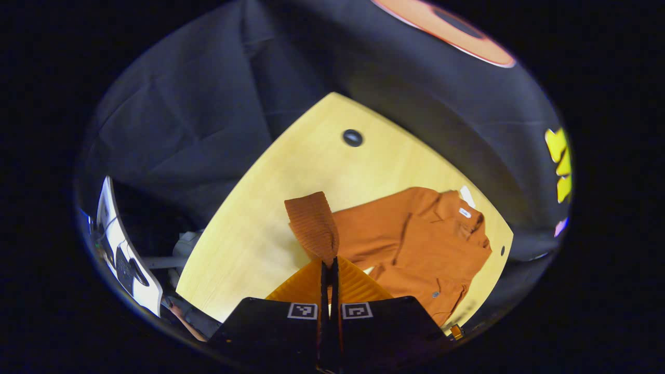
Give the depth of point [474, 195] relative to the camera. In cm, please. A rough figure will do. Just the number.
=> 38
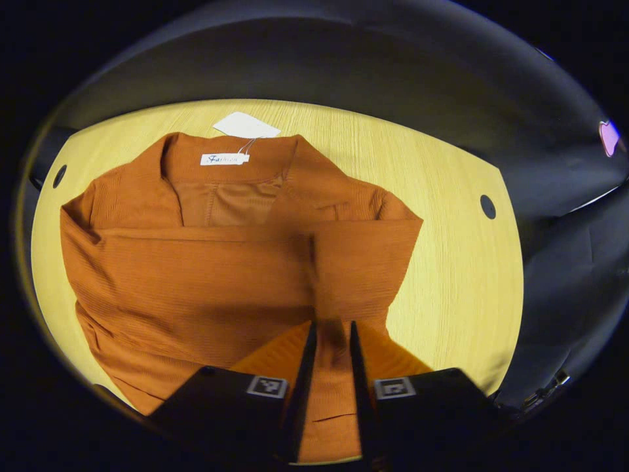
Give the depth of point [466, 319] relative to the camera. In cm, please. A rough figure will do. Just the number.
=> 22
